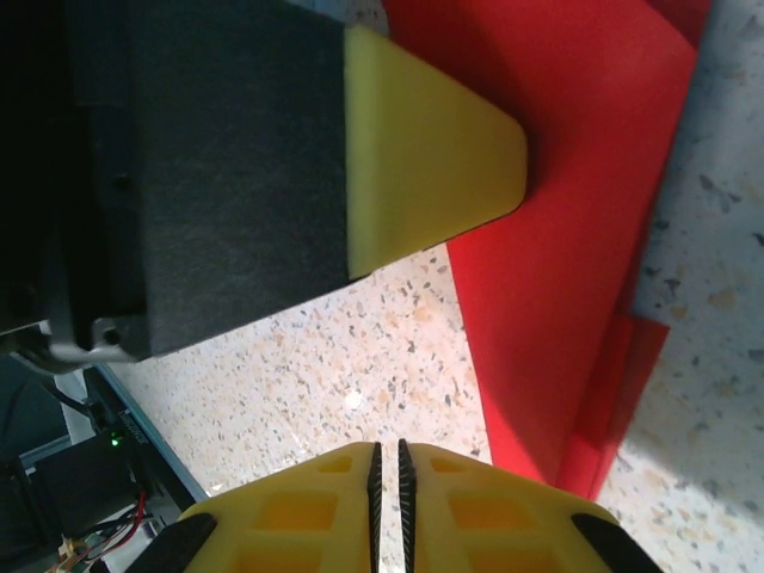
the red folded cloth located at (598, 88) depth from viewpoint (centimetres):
7.7
